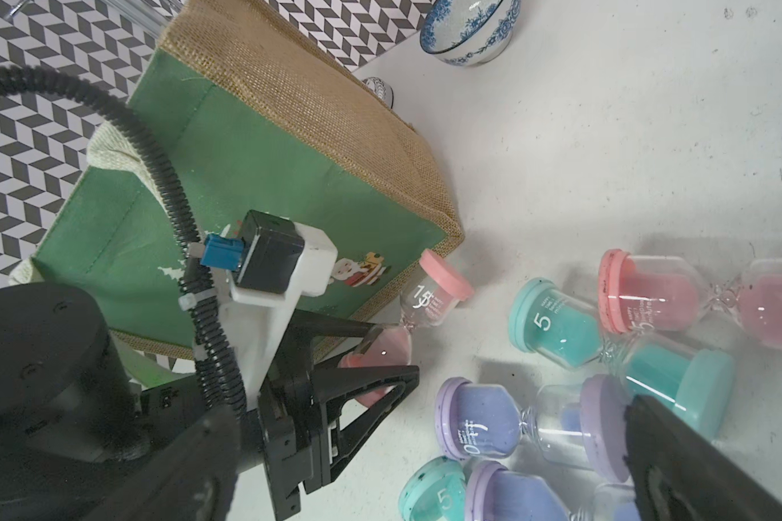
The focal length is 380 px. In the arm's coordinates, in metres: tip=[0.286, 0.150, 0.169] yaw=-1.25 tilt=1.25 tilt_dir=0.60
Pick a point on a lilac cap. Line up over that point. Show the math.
Lilac cap: at (602, 392)
Going straight down, the gripper lands at: (603, 481)
Error right in the image: about 0.016 m
Error up in the image: about 0.030 m
Image right, in the arm's axes = (cos(yaw), sin(yaw)) = (cos(-1.25), sin(-1.25)) = (0.315, -0.949)
Image up, in the arm's axes = (-sin(yaw), cos(yaw)) = (0.949, 0.315)
Move = error right * image right + error up * image up = 0.016 * (0.315, -0.949) + 0.030 * (0.949, 0.315) = (0.034, -0.006) m
Goal = tip + move = (0.286, 0.150) + (0.034, -0.006) = (0.320, 0.144) m
Distance to move = sqrt(0.034^2 + (-0.006)^2) = 0.035 m
Already lined up (within 0.02 m)? 0.035 >= 0.02, so no
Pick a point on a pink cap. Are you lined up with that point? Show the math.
Pink cap: at (434, 266)
Going straight down, the gripper lands at: (603, 481)
Error right in the image: about -0.068 m
Error up in the image: about 0.119 m
Image right, in the arm's axes = (cos(yaw), sin(yaw)) = (cos(-1.25), sin(-1.25)) = (0.315, -0.949)
Image up, in the arm's axes = (-sin(yaw), cos(yaw)) = (0.949, 0.315)
Move = error right * image right + error up * image up = -0.068 * (0.315, -0.949) + 0.119 * (0.949, 0.315) = (0.092, 0.102) m
Goal = tip + move = (0.286, 0.150) + (0.092, 0.102) = (0.378, 0.252) m
Distance to move = sqrt(0.092^2 + 0.102^2) = 0.137 m
Lined up (within 0.02 m)? 0.137 >= 0.02, so no
